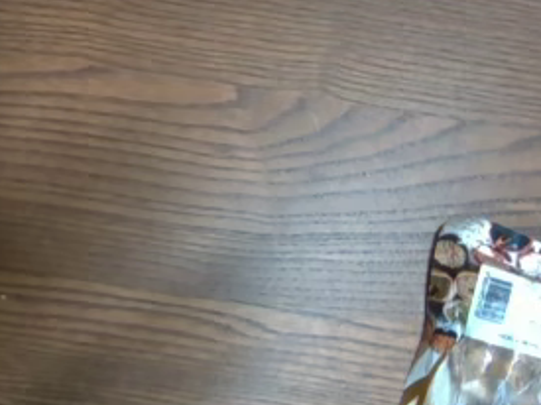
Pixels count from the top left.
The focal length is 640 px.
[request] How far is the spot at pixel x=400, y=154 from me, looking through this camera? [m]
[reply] 0.375 m
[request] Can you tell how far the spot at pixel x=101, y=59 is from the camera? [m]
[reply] 0.360 m
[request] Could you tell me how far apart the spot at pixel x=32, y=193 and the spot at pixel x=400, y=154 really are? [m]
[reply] 0.210 m
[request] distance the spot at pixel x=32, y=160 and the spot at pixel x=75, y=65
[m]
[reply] 0.059 m
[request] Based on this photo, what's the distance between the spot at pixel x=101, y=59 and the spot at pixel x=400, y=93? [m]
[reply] 0.173 m
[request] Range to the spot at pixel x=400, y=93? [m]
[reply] 0.378 m
